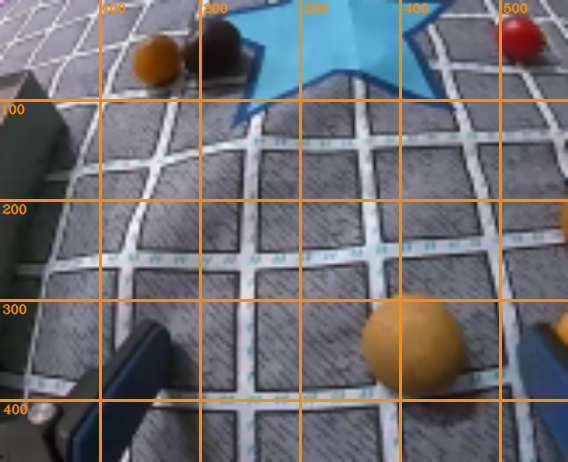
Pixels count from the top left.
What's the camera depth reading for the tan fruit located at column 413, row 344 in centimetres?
9.1 cm.
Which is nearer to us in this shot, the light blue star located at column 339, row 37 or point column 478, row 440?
Point column 478, row 440.
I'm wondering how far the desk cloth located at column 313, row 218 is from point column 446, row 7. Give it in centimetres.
14.4 cm.
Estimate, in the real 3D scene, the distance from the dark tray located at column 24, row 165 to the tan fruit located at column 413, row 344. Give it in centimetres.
15.4 cm.
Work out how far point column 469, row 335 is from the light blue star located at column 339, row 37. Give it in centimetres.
14.0 cm.
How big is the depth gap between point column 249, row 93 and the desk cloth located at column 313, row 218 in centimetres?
3.1 cm.
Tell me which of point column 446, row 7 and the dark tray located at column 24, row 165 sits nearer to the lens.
The dark tray located at column 24, row 165.
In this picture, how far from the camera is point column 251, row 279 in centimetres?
12.6 cm.
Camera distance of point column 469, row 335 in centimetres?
10.9 cm.
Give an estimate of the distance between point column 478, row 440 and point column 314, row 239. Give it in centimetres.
7.8 cm.
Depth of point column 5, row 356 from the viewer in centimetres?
12.0 cm.
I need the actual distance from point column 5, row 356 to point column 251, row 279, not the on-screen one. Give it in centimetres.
9.8 cm.
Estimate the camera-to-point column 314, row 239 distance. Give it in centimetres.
12.9 cm.
